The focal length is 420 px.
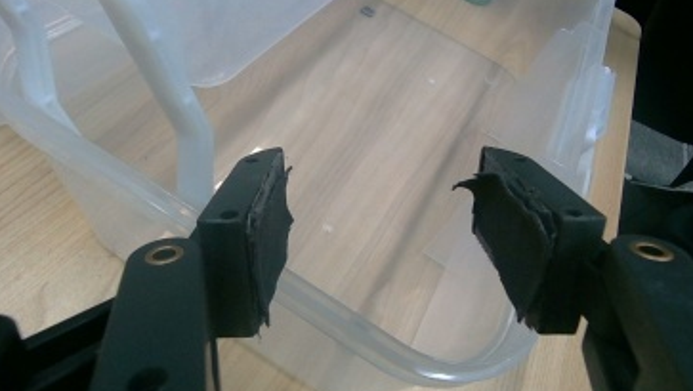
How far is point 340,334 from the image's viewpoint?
0.345 feet

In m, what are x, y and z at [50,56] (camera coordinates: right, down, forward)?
(-0.087, -0.041, 0.122)

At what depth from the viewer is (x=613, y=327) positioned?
0.070 metres

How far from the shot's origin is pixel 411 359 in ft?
0.328

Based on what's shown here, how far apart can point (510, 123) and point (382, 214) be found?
0.470ft

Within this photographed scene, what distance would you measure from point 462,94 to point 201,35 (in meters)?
0.266

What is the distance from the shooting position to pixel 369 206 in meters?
0.249

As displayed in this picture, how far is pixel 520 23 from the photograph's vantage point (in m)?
0.411

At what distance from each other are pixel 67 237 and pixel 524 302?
0.204 metres

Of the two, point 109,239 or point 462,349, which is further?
point 462,349

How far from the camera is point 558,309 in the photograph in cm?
8.2

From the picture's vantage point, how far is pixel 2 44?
0.406 ft

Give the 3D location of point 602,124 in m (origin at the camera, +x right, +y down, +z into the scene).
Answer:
(0.113, -0.031, 0.179)

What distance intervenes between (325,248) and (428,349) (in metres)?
0.074

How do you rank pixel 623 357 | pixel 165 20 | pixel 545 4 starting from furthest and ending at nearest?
pixel 545 4 → pixel 165 20 → pixel 623 357

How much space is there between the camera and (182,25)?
3.66 inches

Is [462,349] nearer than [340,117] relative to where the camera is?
Yes

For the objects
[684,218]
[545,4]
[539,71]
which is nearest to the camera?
[539,71]

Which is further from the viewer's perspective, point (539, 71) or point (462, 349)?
point (539, 71)

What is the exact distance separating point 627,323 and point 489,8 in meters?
0.421

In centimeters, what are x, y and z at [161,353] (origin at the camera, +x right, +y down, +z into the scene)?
(-2.4, 2.0, 5.3)

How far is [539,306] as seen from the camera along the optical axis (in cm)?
8.3

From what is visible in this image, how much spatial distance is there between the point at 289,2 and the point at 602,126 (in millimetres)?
145
